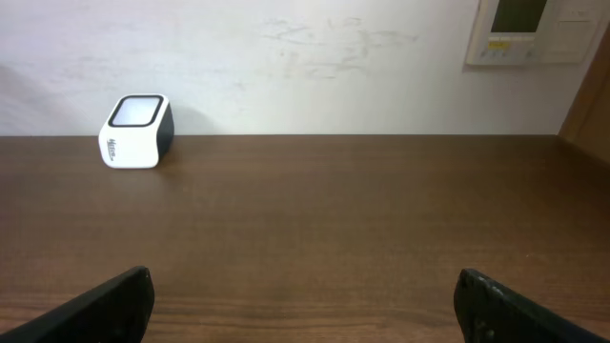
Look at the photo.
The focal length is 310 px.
Q1. So how far is the spot at <526, 44> from the wall panel at <529, 28> in mm?
A1. 27

Q2. How far does the camera sit from the spot at <373, 83> in mm?
A2. 594

Q3. At what distance from the camera does the pale wall at <285, 66> appear in mm?
A3. 575

Q4. What distance separates the pale wall at <285, 66> from the spot at <87, 226> in mm?
A4. 403

